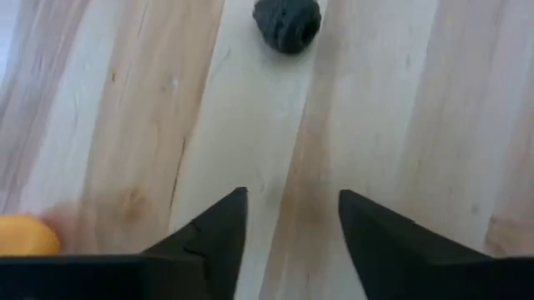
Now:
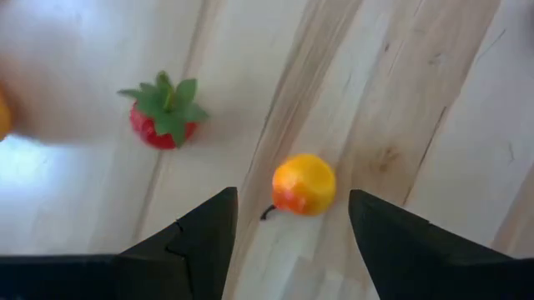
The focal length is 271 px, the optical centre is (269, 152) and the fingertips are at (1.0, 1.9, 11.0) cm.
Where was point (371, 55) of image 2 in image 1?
[98, 87]
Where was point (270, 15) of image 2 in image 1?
out of view
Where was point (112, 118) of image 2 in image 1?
out of view
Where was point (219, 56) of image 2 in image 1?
out of view
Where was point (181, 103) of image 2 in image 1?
out of view
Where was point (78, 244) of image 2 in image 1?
out of view
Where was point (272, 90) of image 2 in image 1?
out of view
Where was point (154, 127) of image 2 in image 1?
out of view
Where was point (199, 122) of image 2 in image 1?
out of view
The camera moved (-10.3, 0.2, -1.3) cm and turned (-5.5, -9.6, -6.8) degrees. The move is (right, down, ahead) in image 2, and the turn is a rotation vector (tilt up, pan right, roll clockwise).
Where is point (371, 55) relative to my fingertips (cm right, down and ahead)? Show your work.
Same point in image 1: (98, 87)
Lens distortion: small
With the camera's turn undone = (98, 87) rotated by (5.5, 9.6, 6.8) degrees = (161, 49)
Shift in x = 161 - 371 = -210 px
Pixels from centre = 161 - 269 = -108 px
Depth = (focal length * move right - pixels from centre * move ahead) / shift = (271 * (-10.3) - (-108) * (-1.3)) / (-210) = (-2791.3 - 140.4) / (-210) = -2931.7 / (-210) = 14.0 cm
Right of the camera = (x - centre x) * depth / focal length = (371 - 269) * 14.0 / 271 = 5.3 cm
Down from the camera = (y - centre y) * depth / focal length = (55 - 152) * 14.0 / 271 = -5.0 cm
From the fingertips = (right, down, depth) - fingertips = (5.3, -5.0, 14.0) - (1.0, 1.9, 11.0) = (4.3, -6.9, 3.0) cm
If I closed now, would that point be between the fingertips? no
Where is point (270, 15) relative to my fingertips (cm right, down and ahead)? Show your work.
Same point in image 1: out of view, so can't triangulate
Depth by eye: about 14.5 cm
Right of the camera = (x - centre x) * depth / focal length = (270 - 269) * 14.5 / 271 = 0.1 cm
Down from the camera = (y - centre y) * depth / focal length = (15 - 152) * 14.5 / 271 = -7.3 cm
From the fingertips = (right, down, depth) - fingertips = (0.1, -7.3, 14.5) - (1.0, 1.9, 11.0) = (-0.9, -9.2, 3.5) cm
If I closed now, would that point be between the fingertips? no
